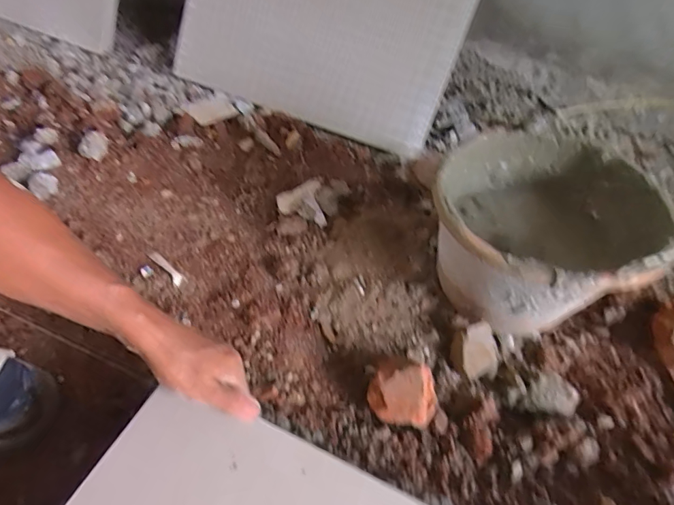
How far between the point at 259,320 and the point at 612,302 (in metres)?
0.528

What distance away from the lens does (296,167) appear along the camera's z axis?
0.833 metres

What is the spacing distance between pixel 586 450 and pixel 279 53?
0.936 metres

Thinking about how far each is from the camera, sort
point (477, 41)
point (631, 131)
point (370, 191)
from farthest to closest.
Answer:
point (477, 41) > point (631, 131) > point (370, 191)

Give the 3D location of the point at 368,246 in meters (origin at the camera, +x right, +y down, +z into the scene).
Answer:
(0.050, -0.010, 0.679)

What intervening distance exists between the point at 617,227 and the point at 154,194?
705 millimetres

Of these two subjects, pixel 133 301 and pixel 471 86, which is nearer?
pixel 133 301

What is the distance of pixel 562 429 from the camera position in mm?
511

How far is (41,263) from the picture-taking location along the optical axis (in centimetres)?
34.2

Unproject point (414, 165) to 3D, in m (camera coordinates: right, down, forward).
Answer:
(0.154, -0.173, 0.854)

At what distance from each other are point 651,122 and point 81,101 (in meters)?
1.195

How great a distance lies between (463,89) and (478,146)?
1.755 ft

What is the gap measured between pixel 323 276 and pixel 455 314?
7.97 inches

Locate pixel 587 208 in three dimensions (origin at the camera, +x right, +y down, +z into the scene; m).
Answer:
(0.356, -0.062, 0.609)

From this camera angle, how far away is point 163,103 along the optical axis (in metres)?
0.928

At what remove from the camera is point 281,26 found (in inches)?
38.17

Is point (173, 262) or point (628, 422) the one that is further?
point (173, 262)

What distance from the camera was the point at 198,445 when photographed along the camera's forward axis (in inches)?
14.76

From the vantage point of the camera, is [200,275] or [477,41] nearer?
[200,275]

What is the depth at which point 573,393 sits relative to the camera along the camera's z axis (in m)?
0.549

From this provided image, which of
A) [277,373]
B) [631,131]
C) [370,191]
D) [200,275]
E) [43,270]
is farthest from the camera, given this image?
[631,131]

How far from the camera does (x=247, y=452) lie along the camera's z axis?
38.0 centimetres

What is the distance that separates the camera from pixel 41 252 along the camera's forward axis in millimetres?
341
